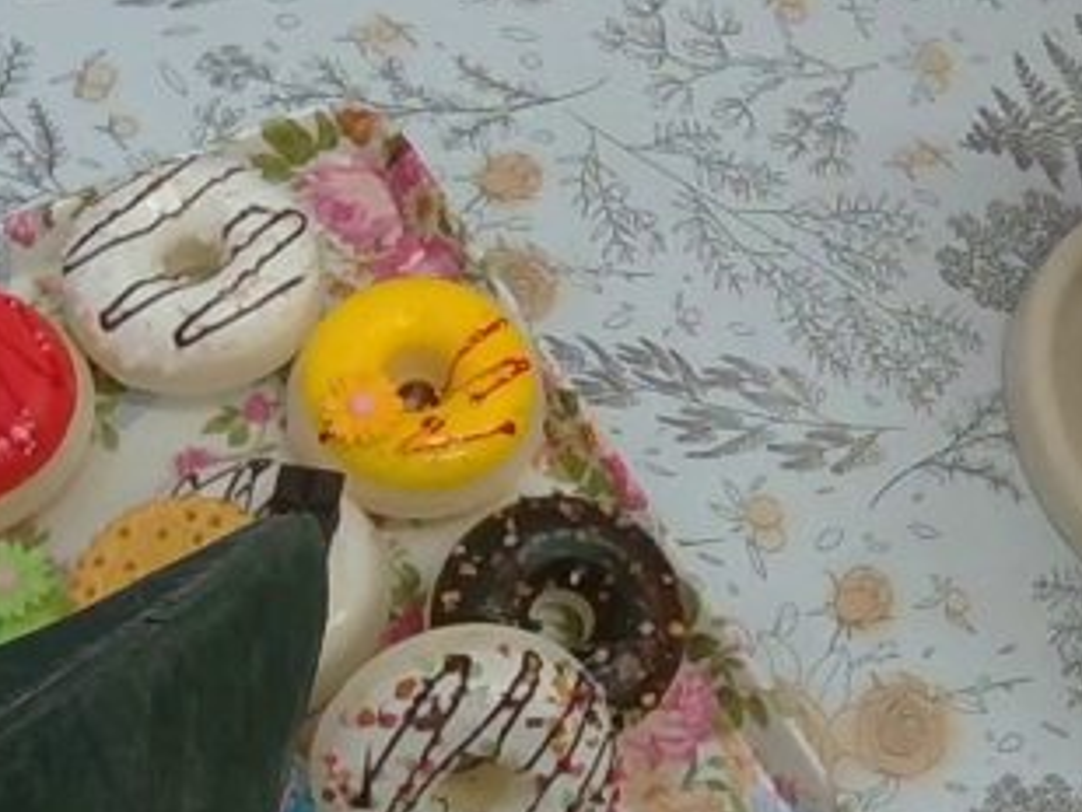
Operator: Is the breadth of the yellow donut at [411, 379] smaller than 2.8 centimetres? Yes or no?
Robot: No.
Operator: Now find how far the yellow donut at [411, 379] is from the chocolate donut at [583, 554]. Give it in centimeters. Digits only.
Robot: 7.2
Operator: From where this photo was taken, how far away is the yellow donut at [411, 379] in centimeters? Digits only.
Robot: 38.1
